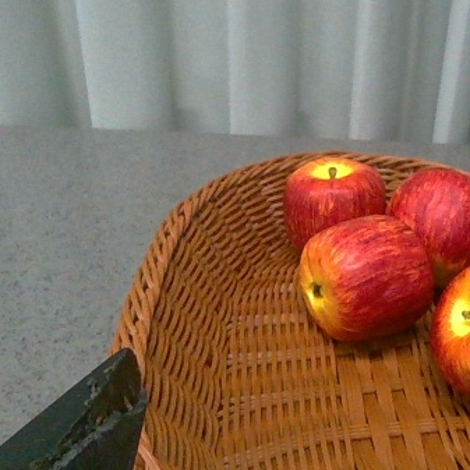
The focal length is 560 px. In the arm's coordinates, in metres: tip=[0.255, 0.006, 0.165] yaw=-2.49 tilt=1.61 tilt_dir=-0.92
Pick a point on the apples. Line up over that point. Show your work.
Apples: pixel (366, 275)
Spot straight below the gripper: below the image
Gap right in the image: about 0.019 m
Gap up in the image: about 0.155 m
Image right, in the arm's axes = (cos(yaw), sin(yaw)) = (cos(-2.49), sin(-2.49)) = (-0.795, -0.606)
Image up, in the arm's axes = (-sin(yaw), cos(yaw)) = (0.606, -0.795)
Move = gap right * image right + gap up * image up = 0.019 * (-0.795, -0.606) + 0.155 * (0.606, -0.795) = (0.079, -0.135) m
New position = tip + move = (0.255, 0.006) + (0.079, -0.135) = (0.334, -0.129) m
Distance to move = sqrt(0.079^2 + (-0.135)^2) = 0.156 m
Lined up before the move (within 0.02 m)? 0.156 >= 0.02, so no
